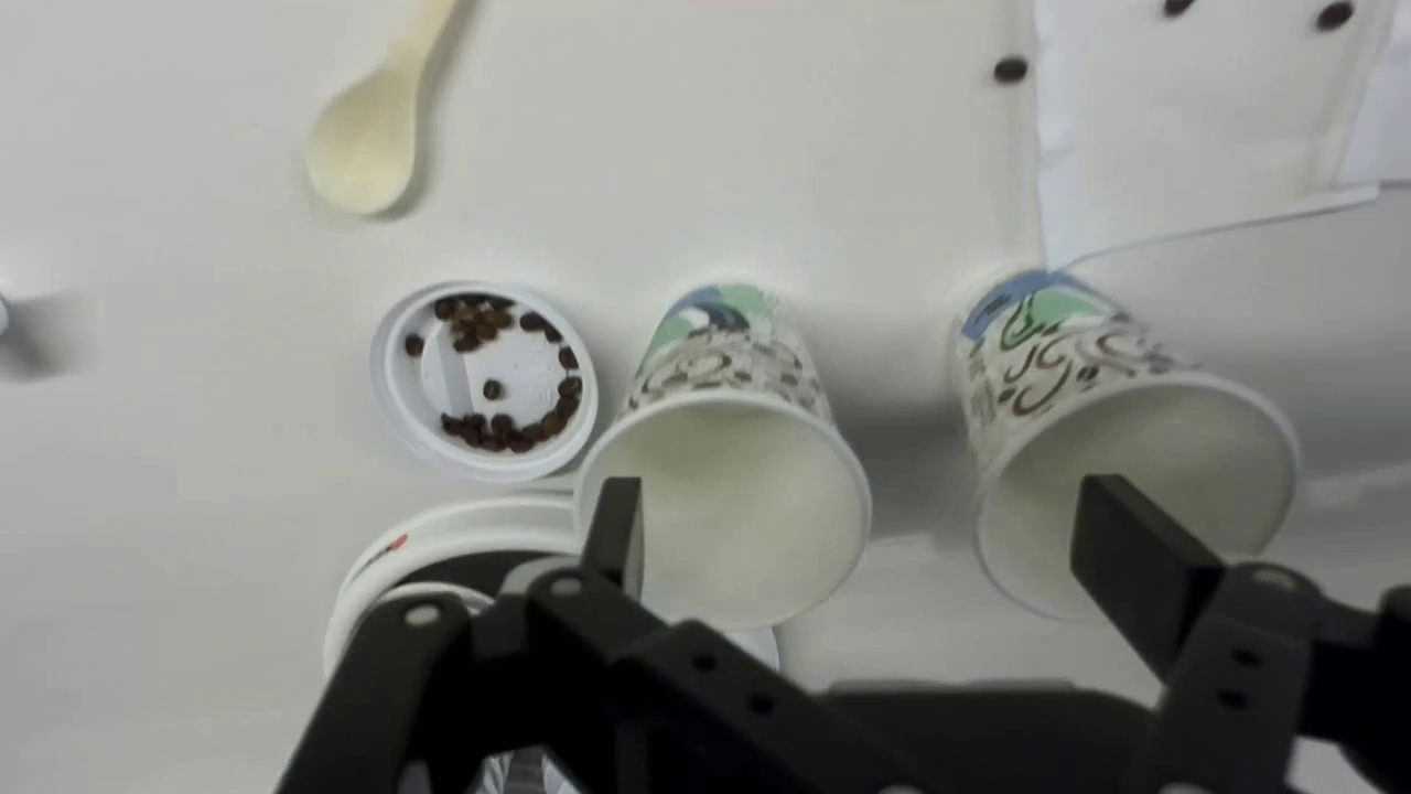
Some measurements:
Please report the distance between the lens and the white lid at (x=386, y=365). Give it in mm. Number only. 334
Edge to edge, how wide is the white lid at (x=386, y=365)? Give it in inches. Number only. 3.7
